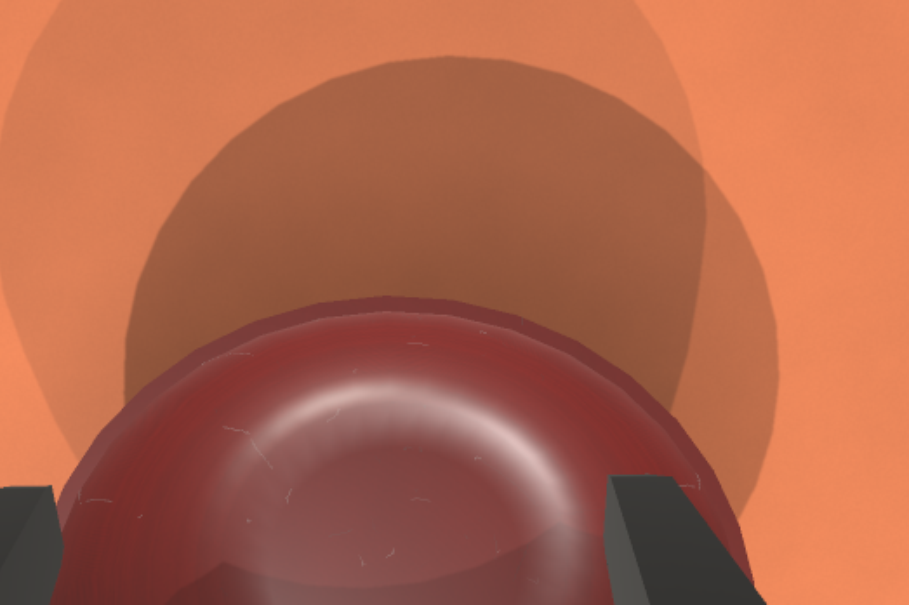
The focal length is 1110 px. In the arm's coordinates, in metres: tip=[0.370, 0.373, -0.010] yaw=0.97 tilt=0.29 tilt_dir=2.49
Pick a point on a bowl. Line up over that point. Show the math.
Bowl: pixel (372, 466)
Going straight down, the gripper lands at: (360, 300)
Error right in the picture ≈ 0.001 m
Error up in the picture ≈ -0.047 m
Picture right, in the arm's axes = (cos(yaw), sin(yaw)) = (cos(0.97), sin(0.97)) = (0.565, 0.825)
Picture up, in the arm's axes = (-sin(yaw), cos(yaw)) = (-0.825, 0.565)
Move = error right × picture right + error up × picture up = 0.001 × (0.565, 0.825) + (-0.047) × (-0.825, 0.565) = (0.039, -0.026) m
New position = tip + move = (0.370, 0.373) + (0.039, -0.026) = (0.409, 0.347) m
Distance to move = √(0.039² + (-0.026)²) = 0.047 m
Lined up before moving (within 0.02 m)? 0.047 ≥ 0.02, so no
